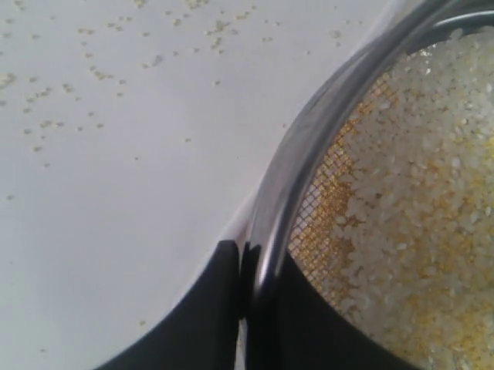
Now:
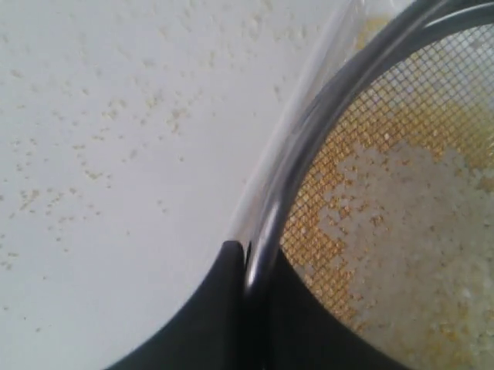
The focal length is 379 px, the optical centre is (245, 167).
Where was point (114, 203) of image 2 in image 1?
[123, 118]
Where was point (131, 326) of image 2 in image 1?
[121, 276]
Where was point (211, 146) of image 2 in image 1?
[253, 77]
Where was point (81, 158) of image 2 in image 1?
[87, 47]
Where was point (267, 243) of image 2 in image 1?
moved
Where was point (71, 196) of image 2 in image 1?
[64, 96]
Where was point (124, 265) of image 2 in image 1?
[124, 199]
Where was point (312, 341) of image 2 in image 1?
on the gripper
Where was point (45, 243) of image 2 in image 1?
[17, 150]
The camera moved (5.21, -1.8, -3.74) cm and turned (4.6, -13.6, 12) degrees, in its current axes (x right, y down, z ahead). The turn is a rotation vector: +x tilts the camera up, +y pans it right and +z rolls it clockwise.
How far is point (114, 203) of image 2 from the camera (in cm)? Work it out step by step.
In image 1: (123, 118)
Lens distortion: small
With the camera's turn undone = (123, 118) rotated by (-4.6, 13.6, -12) degrees = (213, 166)
Shift in x = 213 - 114 = 99 px
Pixels from centre = 213 - 245 = -32 px
Depth = (focal length · move right - pixels from centre · move ahead) / shift = (379 · 5.21 - (-32) · (-3.74)) / 99 = (1974.59 - 119.68) / 99 = 1854.91 / 99 = 18.7 cm
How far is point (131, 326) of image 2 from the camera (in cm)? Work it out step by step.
In image 1: (121, 276)
Lens distortion: small
With the camera's turn undone = (121, 276) rotated by (-4.6, 13.6, -12) degrees = (240, 319)
Shift in x = 240 - 131 = 109 px
Pixels from centre = 240 - 245 = -5 px
Depth = (focal length · move right - pixels from centre · move ahead) / shift = (379 · 5.21 - (-5) · (-3.74)) / 109 = (1974.59 - 18.7) / 109 = 1955.89 / 109 = 17.9 cm
